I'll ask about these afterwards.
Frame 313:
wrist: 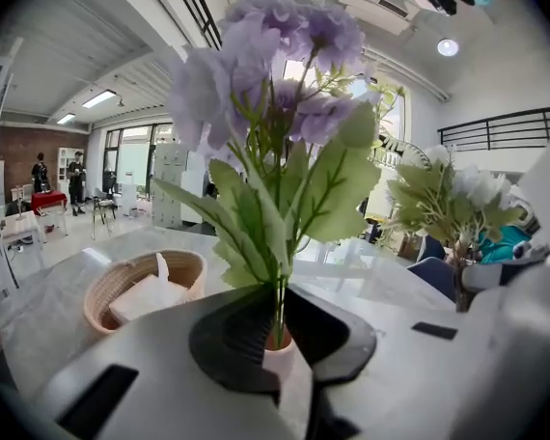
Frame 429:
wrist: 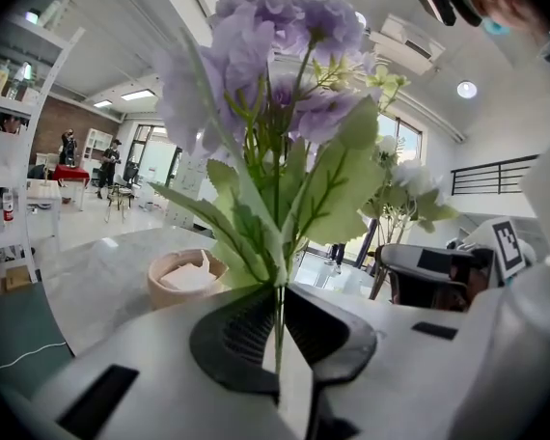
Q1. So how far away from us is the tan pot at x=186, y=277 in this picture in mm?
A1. ~280 millimetres

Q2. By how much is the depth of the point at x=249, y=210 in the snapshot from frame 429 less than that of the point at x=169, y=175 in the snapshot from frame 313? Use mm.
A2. 2511 millimetres

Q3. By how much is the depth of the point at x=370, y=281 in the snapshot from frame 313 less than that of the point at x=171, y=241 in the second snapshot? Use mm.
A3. 126 millimetres

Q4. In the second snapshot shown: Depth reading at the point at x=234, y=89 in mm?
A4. ~80 millimetres

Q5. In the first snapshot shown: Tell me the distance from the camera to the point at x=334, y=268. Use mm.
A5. ~480 millimetres

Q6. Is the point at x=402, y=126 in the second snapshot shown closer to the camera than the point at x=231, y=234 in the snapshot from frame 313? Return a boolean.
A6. false

